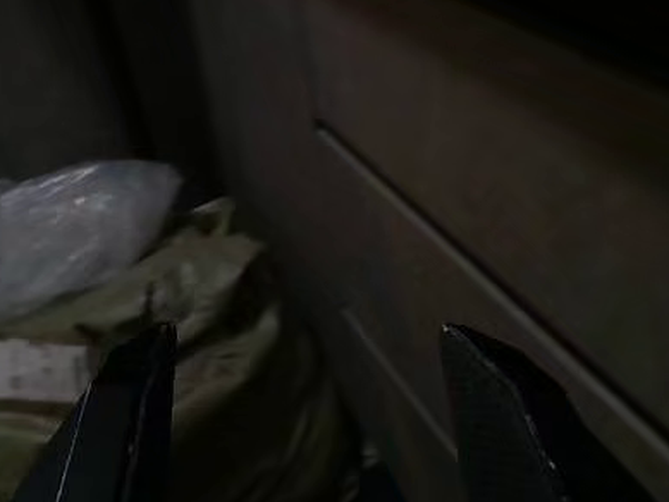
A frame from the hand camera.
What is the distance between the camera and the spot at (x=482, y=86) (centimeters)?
39.1
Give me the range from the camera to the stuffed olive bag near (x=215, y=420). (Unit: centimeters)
77.7
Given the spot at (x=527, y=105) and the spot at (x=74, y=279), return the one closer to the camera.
spot at (x=527, y=105)
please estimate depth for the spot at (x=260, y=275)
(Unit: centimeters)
88.9
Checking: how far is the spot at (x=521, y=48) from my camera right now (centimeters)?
34.8
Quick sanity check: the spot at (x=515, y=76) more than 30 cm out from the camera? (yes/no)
yes
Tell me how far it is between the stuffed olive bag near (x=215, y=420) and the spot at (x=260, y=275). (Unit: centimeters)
19.7
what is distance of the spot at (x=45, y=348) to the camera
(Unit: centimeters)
72.4
